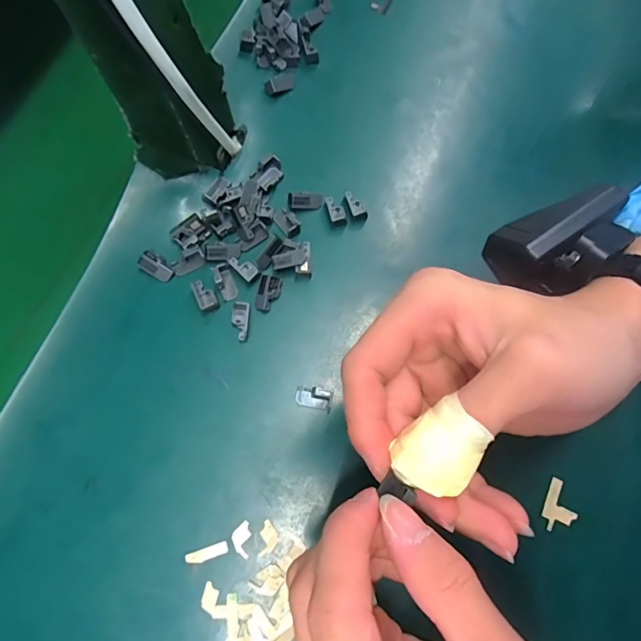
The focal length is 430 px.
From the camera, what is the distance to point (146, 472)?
237 millimetres

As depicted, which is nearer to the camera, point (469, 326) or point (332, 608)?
point (332, 608)

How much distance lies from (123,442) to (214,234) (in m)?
0.138

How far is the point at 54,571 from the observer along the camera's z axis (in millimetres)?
222

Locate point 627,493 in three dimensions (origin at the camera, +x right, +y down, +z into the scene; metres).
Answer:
(0.176, 0.099, 0.246)

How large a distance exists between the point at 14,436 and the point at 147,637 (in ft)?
0.417

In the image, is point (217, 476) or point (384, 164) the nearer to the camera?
point (217, 476)

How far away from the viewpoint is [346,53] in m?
0.343

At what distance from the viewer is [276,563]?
0.223 metres

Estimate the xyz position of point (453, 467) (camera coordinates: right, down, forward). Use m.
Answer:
(0.049, 0.054, 0.157)

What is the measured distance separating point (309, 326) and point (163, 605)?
0.543 ft

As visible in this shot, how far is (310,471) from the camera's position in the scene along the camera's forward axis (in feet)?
0.780

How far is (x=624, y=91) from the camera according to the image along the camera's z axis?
32.6 centimetres

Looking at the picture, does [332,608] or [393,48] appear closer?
[332,608]

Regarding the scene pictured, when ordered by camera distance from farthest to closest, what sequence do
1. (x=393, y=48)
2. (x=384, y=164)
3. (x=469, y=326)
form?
(x=393, y=48), (x=384, y=164), (x=469, y=326)

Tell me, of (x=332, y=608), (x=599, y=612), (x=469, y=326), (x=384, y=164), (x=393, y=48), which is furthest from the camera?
(x=393, y=48)

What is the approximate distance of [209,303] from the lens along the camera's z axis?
0.869 ft

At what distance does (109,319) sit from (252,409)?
10.5 centimetres

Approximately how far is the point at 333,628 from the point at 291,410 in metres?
0.133

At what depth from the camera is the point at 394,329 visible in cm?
17.1

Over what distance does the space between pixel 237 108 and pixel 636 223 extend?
0.873 ft

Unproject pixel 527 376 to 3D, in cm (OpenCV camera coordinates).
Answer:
(7.0, 1.9, 14.4)

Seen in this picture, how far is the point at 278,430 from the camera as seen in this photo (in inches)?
9.62
